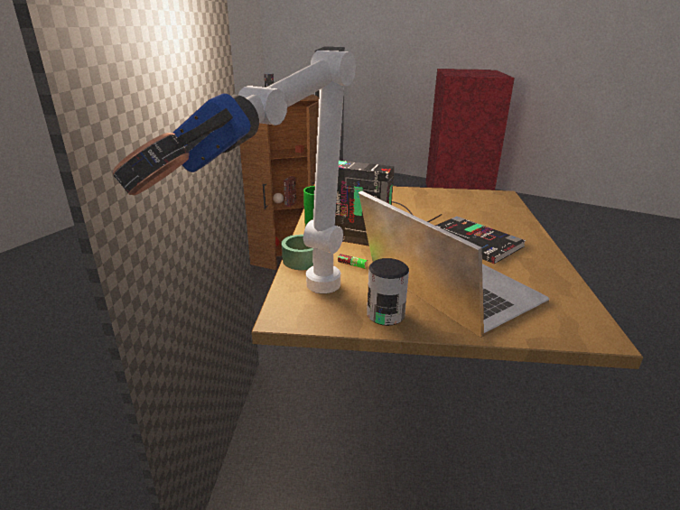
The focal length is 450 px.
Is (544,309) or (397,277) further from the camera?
(544,309)

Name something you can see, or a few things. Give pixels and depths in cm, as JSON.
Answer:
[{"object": "laptop", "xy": [446, 270], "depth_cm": 81.3}, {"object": "battery", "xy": [352, 261], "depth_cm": 105.4}, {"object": "book", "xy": [484, 237], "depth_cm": 117.1}]

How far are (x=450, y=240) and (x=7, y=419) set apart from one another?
185.6 centimetres

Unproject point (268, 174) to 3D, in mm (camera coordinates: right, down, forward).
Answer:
(-393, -443, 2494)

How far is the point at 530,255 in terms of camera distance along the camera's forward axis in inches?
44.38

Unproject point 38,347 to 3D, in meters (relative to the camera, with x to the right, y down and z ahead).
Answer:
(-1.398, 0.427, 2.103)

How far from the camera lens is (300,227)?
1257 mm

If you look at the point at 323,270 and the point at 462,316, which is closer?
the point at 462,316

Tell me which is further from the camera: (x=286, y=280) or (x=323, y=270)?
(x=286, y=280)

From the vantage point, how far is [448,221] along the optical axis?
1.26m

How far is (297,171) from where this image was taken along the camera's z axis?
292.0cm

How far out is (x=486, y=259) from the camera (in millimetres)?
1095

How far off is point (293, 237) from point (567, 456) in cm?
129.4

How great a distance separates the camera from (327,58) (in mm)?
786

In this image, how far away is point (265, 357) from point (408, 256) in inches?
52.52

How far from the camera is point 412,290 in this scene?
0.95 metres

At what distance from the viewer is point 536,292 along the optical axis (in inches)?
37.41

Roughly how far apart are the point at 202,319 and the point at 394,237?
0.68m
